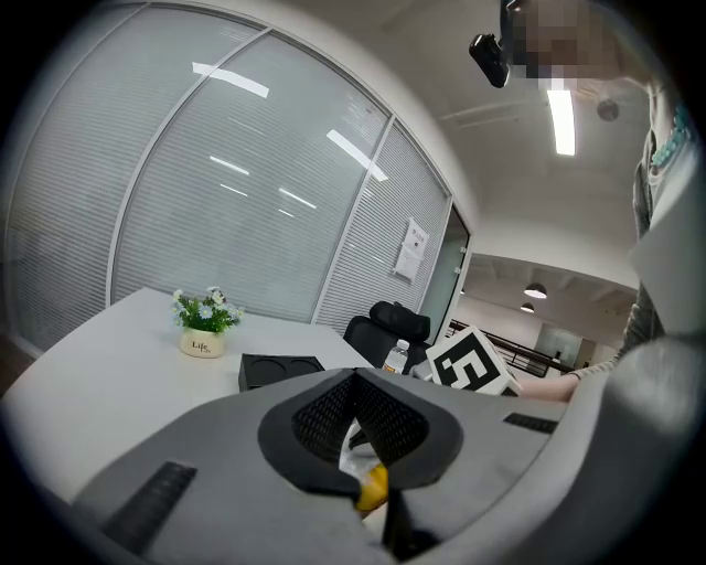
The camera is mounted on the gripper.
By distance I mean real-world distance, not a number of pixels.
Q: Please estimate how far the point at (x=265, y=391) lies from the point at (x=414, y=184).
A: 161.6 centimetres
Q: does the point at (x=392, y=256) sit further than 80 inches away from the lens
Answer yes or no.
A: no
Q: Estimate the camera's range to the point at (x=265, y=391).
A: Somewhere near 7.1 centimetres.
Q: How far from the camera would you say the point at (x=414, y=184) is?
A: Approximately 127.6 centimetres.
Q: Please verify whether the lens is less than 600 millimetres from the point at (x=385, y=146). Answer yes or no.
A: no
